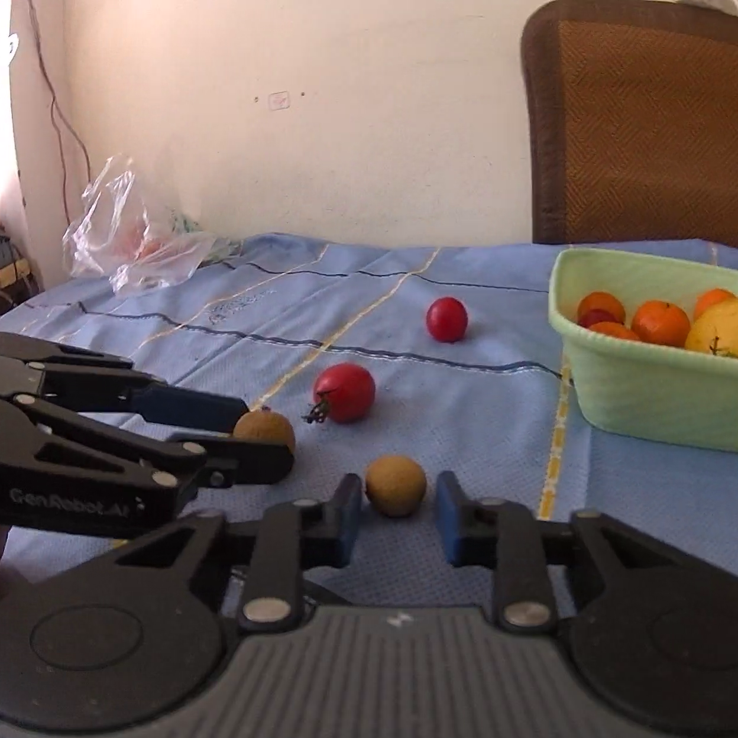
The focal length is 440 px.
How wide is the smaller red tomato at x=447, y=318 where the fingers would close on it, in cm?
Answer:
2.8 cm.
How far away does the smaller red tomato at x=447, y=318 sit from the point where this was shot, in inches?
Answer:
11.0 in.
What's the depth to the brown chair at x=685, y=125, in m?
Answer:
0.308 m.
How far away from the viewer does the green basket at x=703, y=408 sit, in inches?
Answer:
6.1 in.
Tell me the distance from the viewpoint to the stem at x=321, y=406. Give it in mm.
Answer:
204 mm.
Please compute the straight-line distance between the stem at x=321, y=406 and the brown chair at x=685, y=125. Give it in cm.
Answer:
42.3 cm.
